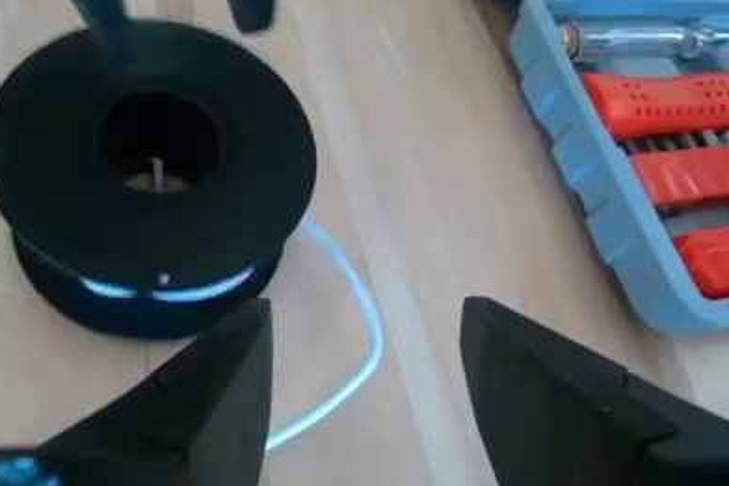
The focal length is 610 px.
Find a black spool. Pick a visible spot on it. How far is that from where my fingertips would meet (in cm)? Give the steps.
Where the fingertips would meet: pixel (373, 334), depth ≈ 10.9 cm
Black spool: pixel (149, 153), depth ≈ 14.3 cm
Ahead = object depth - fingertip depth = 14.3 - 10.9 = 3.4 cm
Right of the fingertips ≈ -4.9 cm
Down from the fingertips ≈ -3.7 cm
Total distance = sqrt(ahead^2 + right^2 + down^2) = sqrt(3.4^2 + (-4.9)^2 + (-3.7)^2) = 7.0 cm
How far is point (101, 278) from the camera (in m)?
0.106
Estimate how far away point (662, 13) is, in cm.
21.4
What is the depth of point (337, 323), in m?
0.151
